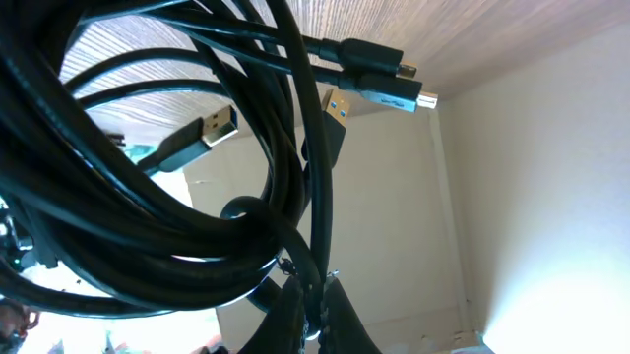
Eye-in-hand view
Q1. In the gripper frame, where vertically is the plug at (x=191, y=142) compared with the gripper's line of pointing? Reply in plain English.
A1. Shift 0.4cm up to line up.

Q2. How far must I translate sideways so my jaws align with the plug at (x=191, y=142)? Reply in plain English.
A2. Looks like 7.7cm to the left.

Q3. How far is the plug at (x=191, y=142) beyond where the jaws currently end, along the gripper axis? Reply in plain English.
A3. About 11.9cm along the axis.

